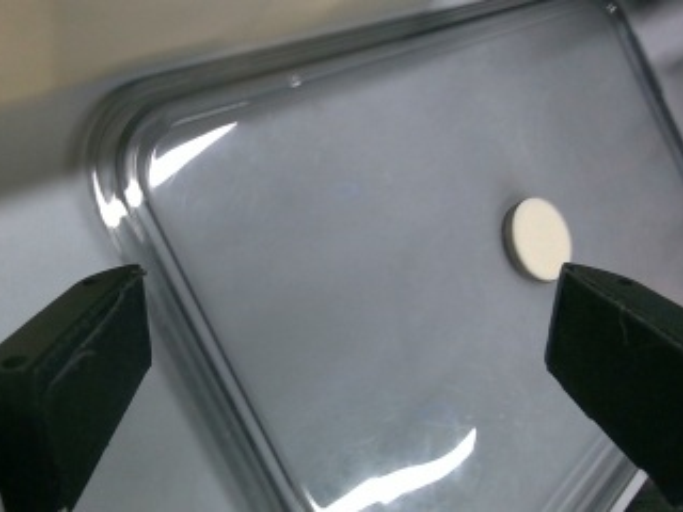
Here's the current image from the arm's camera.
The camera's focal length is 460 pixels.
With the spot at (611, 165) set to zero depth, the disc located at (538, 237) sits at -0.048 meters.
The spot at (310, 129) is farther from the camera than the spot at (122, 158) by 0.034 meters.
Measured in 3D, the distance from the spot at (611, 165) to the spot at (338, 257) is 0.173 meters.
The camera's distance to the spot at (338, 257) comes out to 0.152 meters.
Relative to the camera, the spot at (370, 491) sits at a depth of 0.143 meters.
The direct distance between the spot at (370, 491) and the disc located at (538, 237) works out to 0.121 meters.
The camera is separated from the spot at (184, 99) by 0.134 meters.
